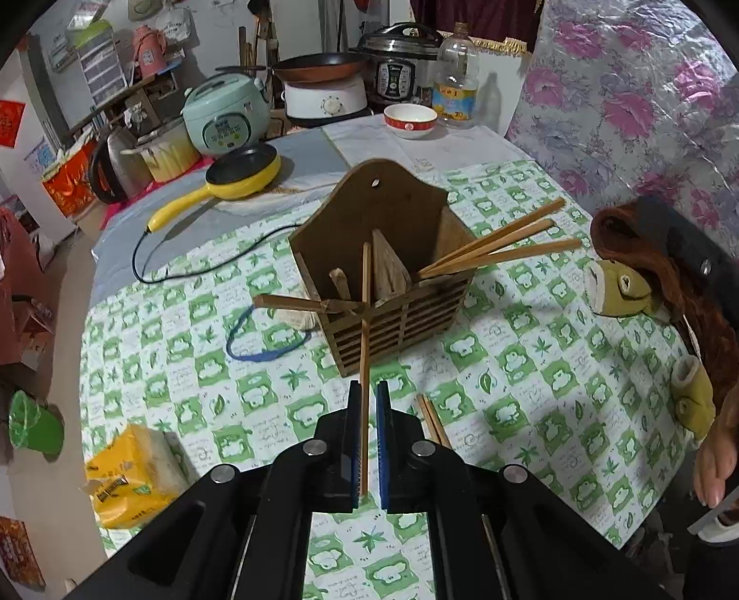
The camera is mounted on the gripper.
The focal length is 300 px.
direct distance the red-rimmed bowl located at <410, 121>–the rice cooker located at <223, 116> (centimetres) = 41.7
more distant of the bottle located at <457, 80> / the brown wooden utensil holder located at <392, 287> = bottle
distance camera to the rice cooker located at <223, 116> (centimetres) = 52.0
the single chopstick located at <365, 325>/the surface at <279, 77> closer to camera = single chopstick located at <365, 325>
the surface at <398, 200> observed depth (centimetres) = 23.1
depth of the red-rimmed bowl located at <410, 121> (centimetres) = 54.4
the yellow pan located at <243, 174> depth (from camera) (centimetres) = 47.6
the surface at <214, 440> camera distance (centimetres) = 26.9
